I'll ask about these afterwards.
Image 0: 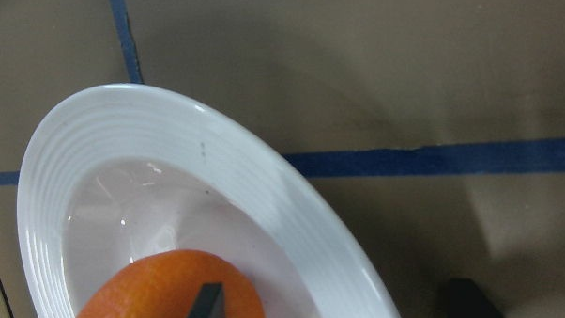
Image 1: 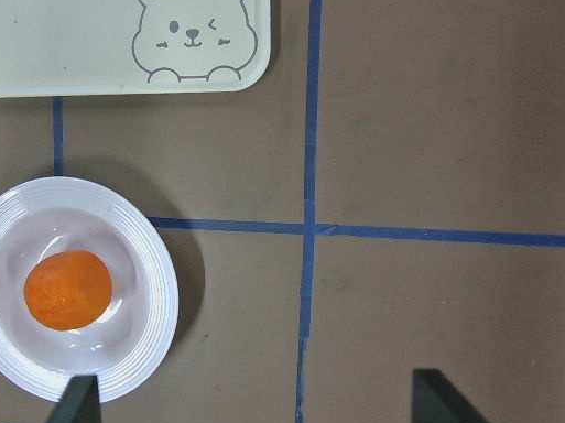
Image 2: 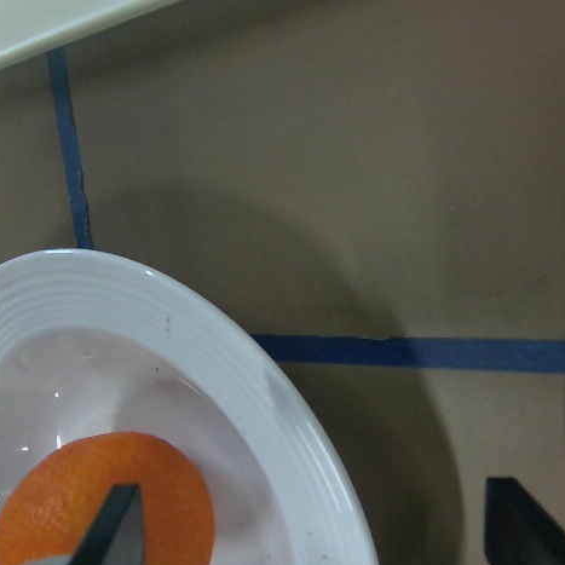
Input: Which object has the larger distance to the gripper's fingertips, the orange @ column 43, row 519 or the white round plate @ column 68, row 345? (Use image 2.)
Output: The white round plate
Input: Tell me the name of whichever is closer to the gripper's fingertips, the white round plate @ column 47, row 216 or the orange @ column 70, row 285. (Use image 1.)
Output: The orange
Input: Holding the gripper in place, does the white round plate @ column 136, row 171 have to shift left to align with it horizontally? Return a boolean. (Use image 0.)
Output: False
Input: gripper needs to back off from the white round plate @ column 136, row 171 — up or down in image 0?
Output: Down
